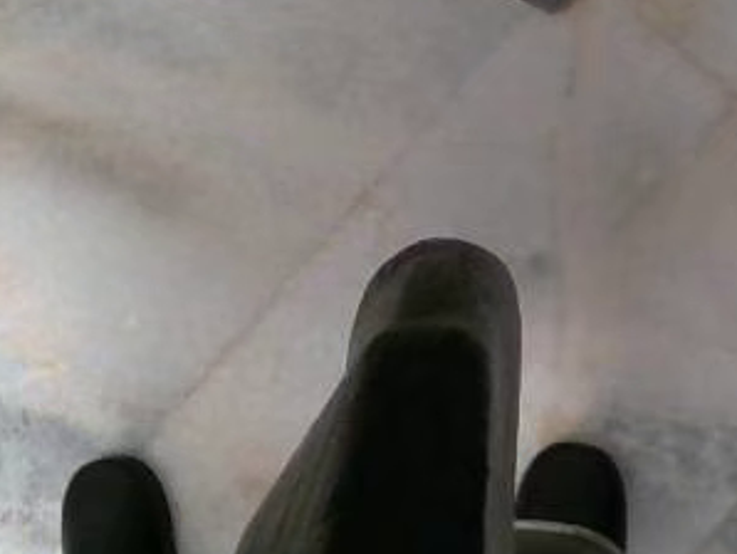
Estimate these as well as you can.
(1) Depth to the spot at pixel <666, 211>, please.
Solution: 63.1 centimeters
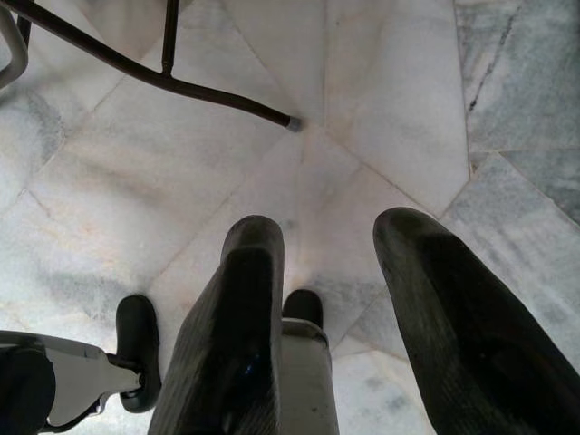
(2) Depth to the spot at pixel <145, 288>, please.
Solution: 65.8 centimeters
